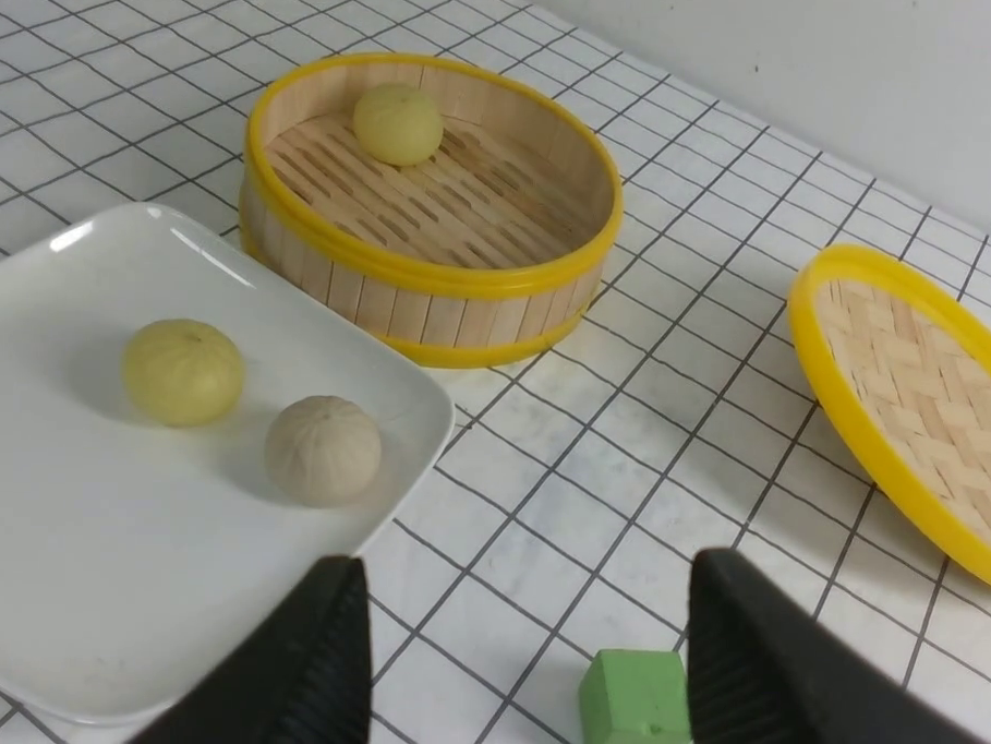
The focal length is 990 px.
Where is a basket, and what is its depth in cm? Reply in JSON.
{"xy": [512, 243], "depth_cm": 58.8}
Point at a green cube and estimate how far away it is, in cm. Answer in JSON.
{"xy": [633, 704], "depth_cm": 38.2}
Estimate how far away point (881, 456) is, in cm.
46.7
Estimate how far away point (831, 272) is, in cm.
56.2
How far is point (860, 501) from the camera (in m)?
0.535
